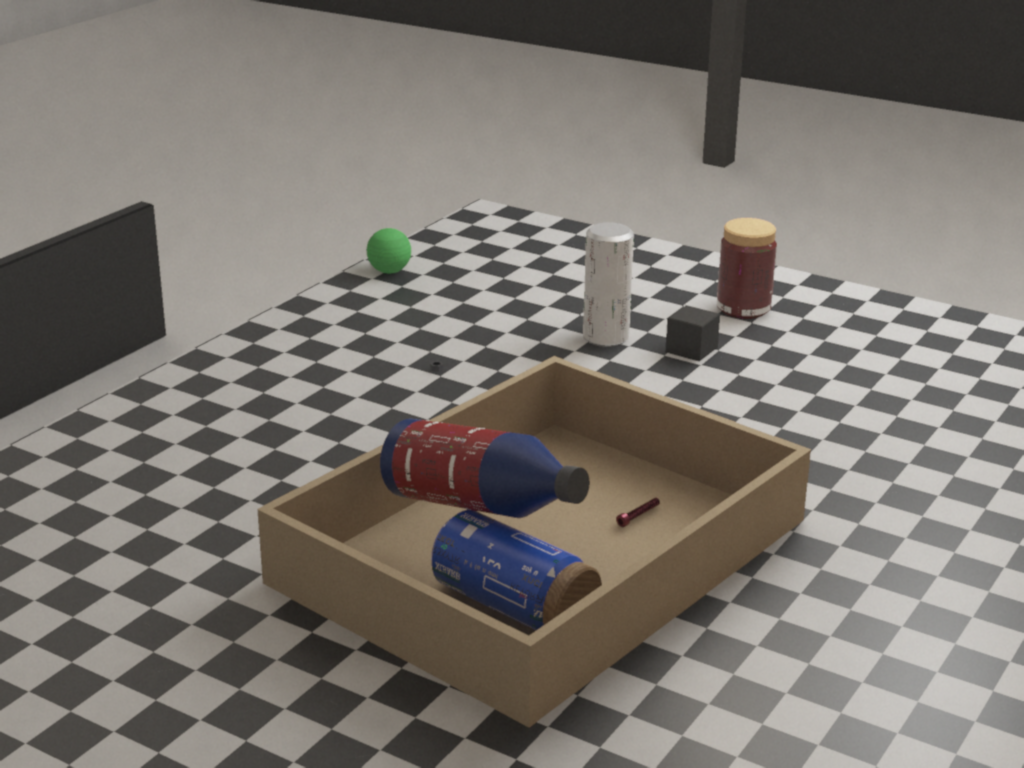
Operator: Please report the distance between the lens and the spot at (359, 224). Round it.
Robot: 13 feet
Operator: Let me check the distance from the bottle near (476, 469) to the cube near (692, 333). Round it.
Robot: 2 feet
Operator: Estimate the camera's range to the spot at (617, 531). Round it.
Robot: 5 feet
Operator: Of the bottle near (476, 469) and the cube near (692, 333), which is a longer way from the camera?
Robot: the cube
Operator: Which lies at the greater depth: the jar near (509, 569) or the can near (608, 284)?
Robot: the can
Operator: Could you estimate how far the spot at (994, 205) is from the camera? Round it.
Robot: 13 feet
Operator: What's the z-distance of the spot at (421, 560) from the camera? Round it.
Robot: 5 feet
